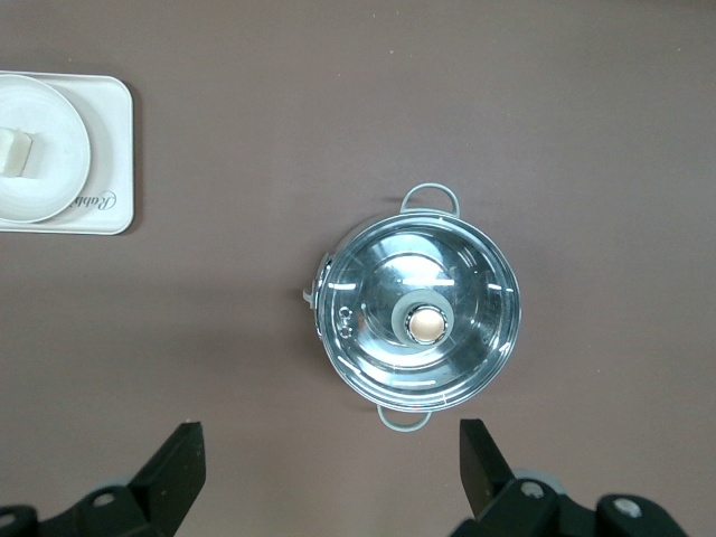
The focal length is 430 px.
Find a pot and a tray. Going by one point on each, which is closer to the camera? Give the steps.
Pot: pixel (420, 316), depth: about 46.3 cm
Tray: pixel (106, 157), depth: about 61.2 cm
Comparison: 46.3 < 61.2
Answer: pot
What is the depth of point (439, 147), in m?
0.621
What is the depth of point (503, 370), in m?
0.657
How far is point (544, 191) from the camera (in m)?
0.630
